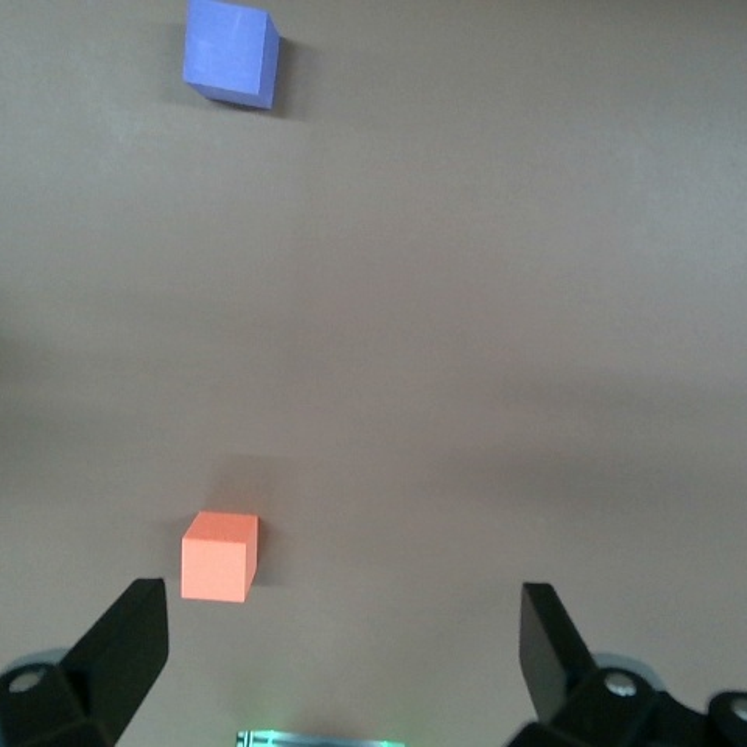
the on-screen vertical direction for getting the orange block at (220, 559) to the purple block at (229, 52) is up
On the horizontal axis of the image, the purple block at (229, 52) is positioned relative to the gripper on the left.
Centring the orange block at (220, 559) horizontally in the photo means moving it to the right.
